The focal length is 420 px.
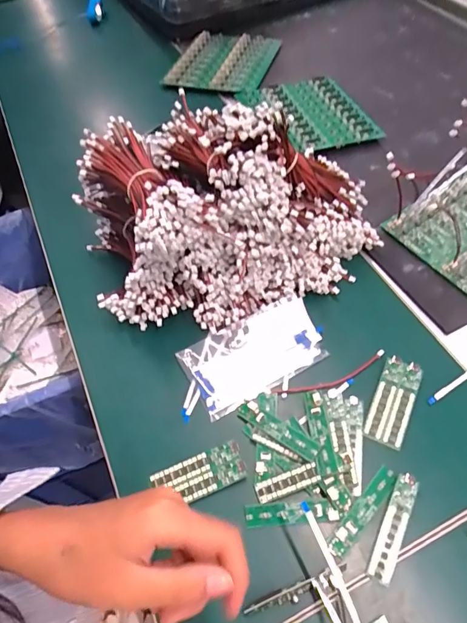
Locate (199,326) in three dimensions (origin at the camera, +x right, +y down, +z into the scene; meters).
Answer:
(-0.036, 0.017, 0.446)

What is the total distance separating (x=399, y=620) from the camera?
1.004 ft

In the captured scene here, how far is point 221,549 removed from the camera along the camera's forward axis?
0.747ft

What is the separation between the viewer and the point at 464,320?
17.31 inches

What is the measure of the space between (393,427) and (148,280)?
0.275 m

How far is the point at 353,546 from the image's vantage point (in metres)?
0.334

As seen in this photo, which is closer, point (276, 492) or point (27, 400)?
point (276, 492)

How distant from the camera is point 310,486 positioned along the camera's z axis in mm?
355

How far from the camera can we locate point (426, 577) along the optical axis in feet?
1.052

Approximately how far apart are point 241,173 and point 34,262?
22.96 inches

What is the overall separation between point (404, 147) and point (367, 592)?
53.7cm

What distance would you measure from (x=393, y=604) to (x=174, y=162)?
43.7cm

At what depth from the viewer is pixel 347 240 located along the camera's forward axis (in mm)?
461

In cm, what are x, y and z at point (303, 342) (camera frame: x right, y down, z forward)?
(7.3, 3.2, 43.2)

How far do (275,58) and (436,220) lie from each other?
0.444 meters

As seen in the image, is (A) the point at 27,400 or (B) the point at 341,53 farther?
(B) the point at 341,53

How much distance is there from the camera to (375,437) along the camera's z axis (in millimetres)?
379

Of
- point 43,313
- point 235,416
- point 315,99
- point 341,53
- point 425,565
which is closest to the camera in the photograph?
point 425,565

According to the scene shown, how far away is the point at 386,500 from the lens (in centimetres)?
34.9

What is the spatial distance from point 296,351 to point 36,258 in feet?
1.910

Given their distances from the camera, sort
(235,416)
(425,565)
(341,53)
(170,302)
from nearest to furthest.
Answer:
(425,565) < (235,416) < (170,302) < (341,53)

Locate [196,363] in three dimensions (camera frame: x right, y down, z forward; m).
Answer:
(-0.038, 0.053, 0.429)
